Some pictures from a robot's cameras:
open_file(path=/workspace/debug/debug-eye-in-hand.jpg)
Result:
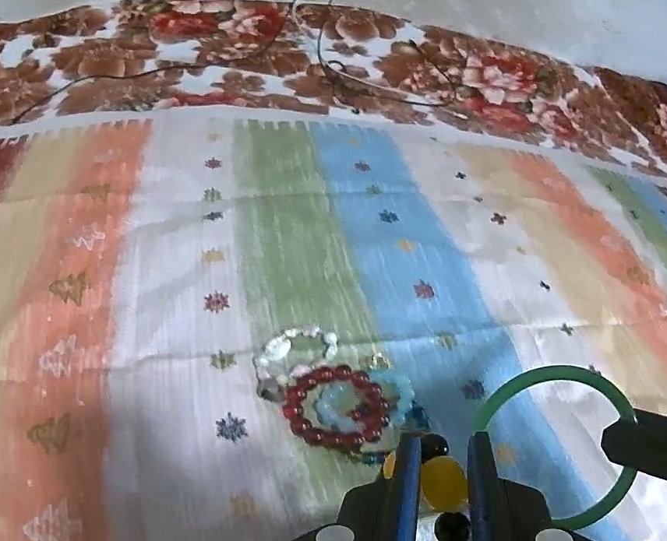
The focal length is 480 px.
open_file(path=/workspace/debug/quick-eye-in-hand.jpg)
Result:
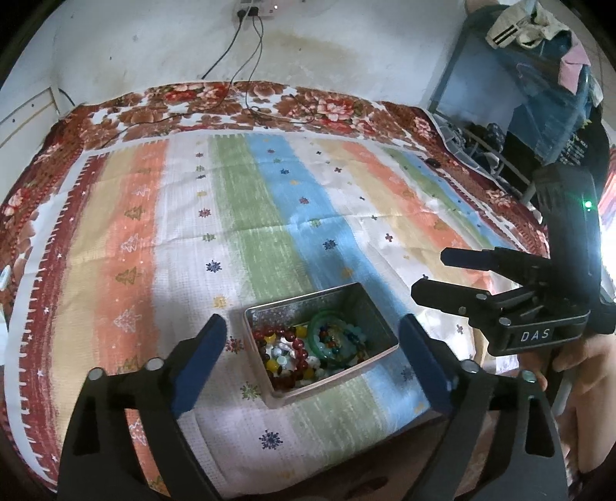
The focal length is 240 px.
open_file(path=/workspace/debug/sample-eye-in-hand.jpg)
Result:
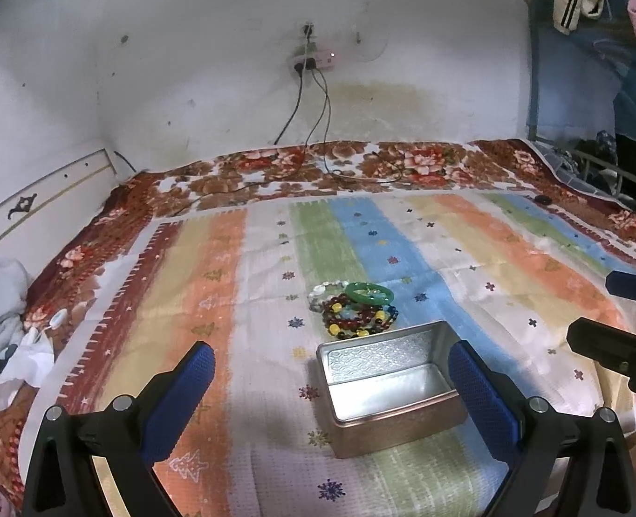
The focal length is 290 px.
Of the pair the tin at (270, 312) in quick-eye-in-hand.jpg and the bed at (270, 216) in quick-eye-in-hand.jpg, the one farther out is the bed.
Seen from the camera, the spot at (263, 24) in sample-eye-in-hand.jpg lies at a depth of 854 mm.
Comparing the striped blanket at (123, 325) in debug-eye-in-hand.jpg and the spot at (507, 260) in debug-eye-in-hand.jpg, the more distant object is the spot at (507, 260) in debug-eye-in-hand.jpg.
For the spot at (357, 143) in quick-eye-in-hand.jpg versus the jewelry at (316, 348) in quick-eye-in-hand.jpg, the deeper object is the spot at (357, 143) in quick-eye-in-hand.jpg.
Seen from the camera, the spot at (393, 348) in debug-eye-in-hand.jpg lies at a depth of 386 mm.
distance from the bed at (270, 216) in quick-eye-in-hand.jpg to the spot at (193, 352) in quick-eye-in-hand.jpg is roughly 348 mm
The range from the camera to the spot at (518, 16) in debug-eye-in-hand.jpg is 1014 mm.
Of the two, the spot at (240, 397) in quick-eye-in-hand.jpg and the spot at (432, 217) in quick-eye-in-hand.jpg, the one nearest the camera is the spot at (240, 397) in quick-eye-in-hand.jpg.
